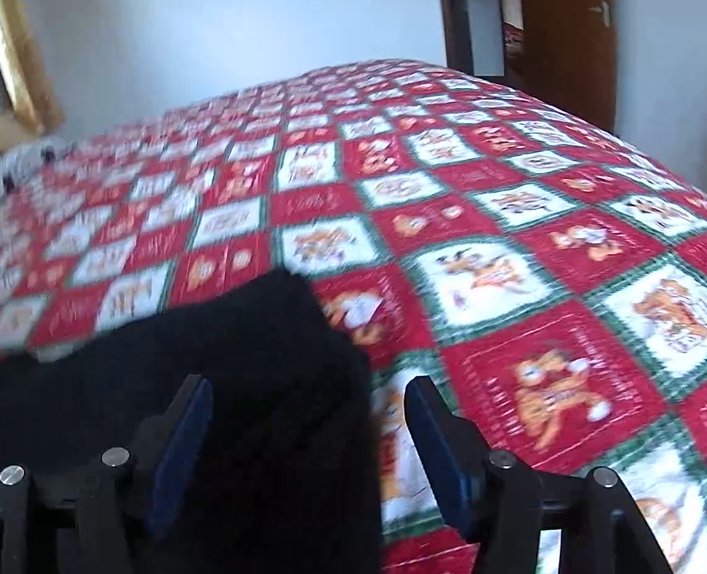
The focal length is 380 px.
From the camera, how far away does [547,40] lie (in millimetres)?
2053

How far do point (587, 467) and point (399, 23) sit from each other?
8.483ft

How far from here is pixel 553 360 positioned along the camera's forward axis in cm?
17.8

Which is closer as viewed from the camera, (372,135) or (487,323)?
(487,323)

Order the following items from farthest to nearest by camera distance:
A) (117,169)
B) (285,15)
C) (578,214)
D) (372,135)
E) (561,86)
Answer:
(561,86) → (285,15) → (117,169) → (372,135) → (578,214)

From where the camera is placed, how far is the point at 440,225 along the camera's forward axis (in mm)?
313

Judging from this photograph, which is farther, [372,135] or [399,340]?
[372,135]

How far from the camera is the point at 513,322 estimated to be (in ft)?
0.683

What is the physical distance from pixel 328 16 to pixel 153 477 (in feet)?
8.254

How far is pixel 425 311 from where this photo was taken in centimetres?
23.0

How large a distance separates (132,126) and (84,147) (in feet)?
0.694

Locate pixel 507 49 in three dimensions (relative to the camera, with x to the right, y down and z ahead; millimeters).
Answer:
(1876, -2707, 3500)

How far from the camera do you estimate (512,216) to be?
0.308 metres

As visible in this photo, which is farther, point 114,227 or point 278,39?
point 278,39

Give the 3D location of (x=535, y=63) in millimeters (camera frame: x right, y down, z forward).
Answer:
(1473, -1698, 2318)

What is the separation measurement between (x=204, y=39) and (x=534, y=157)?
224.1cm

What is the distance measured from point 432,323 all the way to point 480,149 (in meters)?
0.363

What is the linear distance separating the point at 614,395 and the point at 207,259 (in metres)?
0.337

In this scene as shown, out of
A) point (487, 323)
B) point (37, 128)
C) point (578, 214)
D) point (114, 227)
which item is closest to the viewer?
point (487, 323)

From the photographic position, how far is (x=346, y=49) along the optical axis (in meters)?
2.062

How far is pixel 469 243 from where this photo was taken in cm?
27.9

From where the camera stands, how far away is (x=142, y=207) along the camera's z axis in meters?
0.503

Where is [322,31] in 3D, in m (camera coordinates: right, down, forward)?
(-0.145, -1.584, 1.958)
